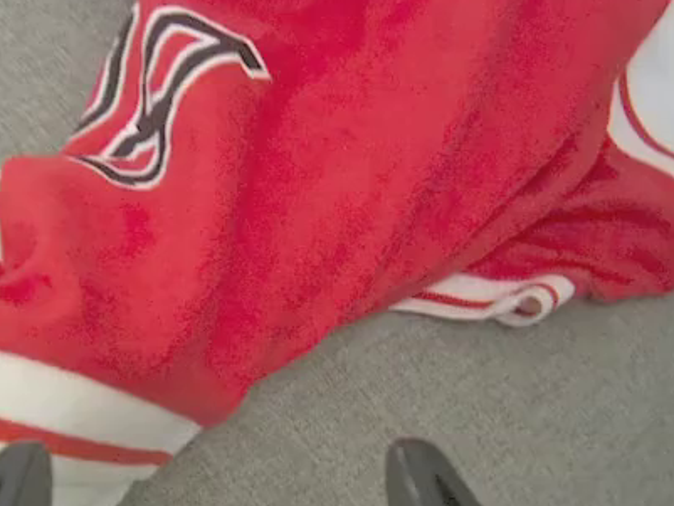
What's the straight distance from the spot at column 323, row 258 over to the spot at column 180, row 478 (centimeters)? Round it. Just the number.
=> 6
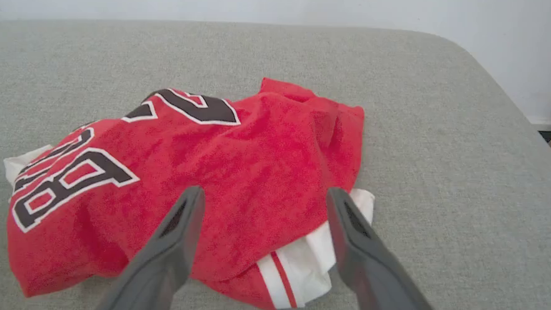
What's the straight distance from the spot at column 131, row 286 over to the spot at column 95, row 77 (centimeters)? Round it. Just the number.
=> 31
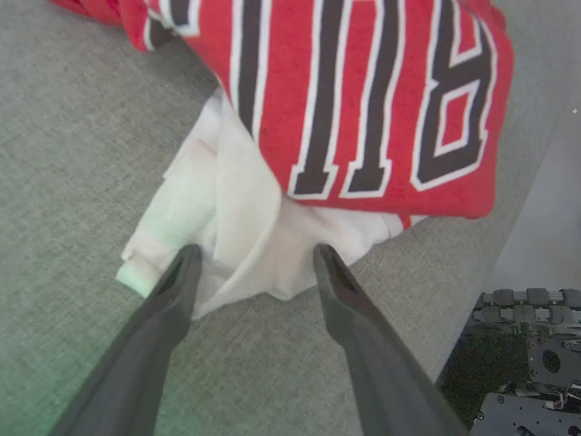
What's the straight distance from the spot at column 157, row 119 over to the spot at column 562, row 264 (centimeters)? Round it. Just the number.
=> 95
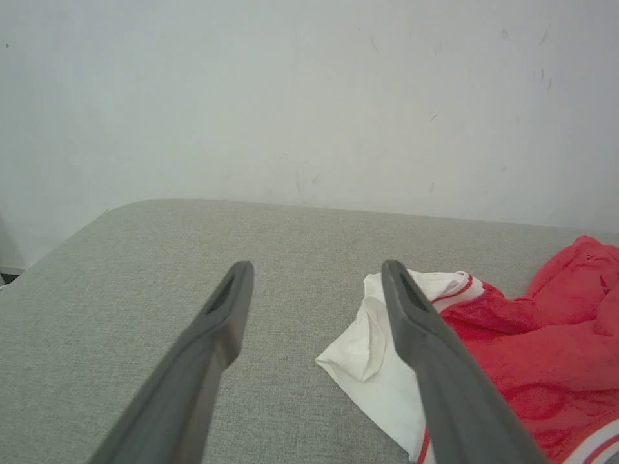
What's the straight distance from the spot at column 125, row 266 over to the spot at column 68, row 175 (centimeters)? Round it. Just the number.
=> 50
